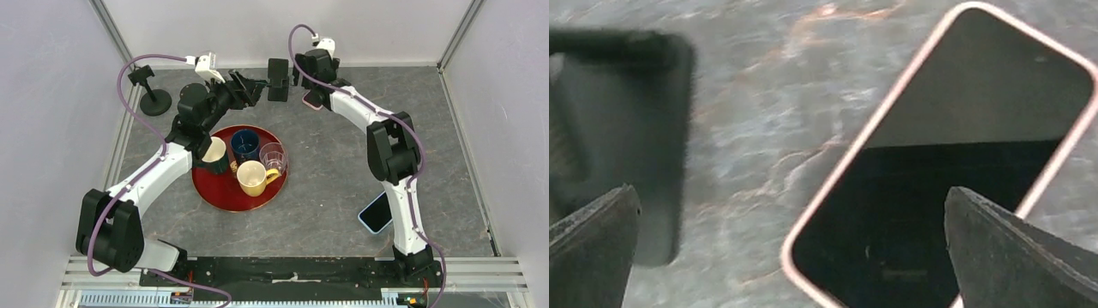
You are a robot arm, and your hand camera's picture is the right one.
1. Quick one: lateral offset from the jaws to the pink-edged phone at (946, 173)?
6.7 centimetres to the right
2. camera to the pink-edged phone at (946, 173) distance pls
23.4 centimetres
